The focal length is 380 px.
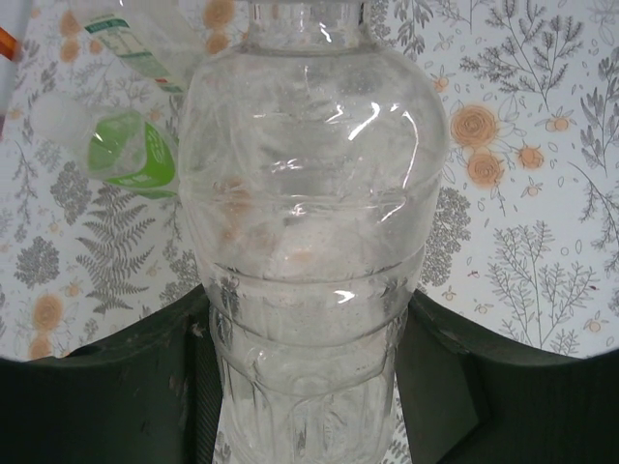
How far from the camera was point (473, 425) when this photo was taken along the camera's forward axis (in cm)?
6.6

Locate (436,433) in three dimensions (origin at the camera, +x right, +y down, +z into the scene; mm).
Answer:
(30, 46, 86)

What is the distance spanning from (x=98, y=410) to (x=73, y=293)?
423mm

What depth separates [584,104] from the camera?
0.323m

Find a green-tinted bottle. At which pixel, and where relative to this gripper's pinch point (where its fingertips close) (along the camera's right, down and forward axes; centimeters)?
(131, 155), offset (-13.9, -8.0, 14.7)

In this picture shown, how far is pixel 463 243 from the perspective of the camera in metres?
0.329

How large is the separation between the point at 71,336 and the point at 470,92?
0.478 metres

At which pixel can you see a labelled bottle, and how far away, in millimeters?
(135,38), 322 millimeters

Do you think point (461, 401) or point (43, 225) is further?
point (43, 225)

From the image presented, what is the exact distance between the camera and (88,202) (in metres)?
0.429

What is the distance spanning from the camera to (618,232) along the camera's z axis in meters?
0.304

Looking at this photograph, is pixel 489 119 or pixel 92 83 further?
pixel 92 83

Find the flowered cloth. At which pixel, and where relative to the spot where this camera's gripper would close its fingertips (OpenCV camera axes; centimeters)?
(521, 144), offset (18.8, -9.6, 18.1)

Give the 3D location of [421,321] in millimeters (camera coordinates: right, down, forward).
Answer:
(30, 23, 98)

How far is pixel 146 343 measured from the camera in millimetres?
81

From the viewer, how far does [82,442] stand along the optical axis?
59mm

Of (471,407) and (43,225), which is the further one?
(43,225)

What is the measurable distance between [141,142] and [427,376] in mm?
286

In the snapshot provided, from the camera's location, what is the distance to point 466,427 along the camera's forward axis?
0.225 ft

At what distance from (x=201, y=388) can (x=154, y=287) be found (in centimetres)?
31.4
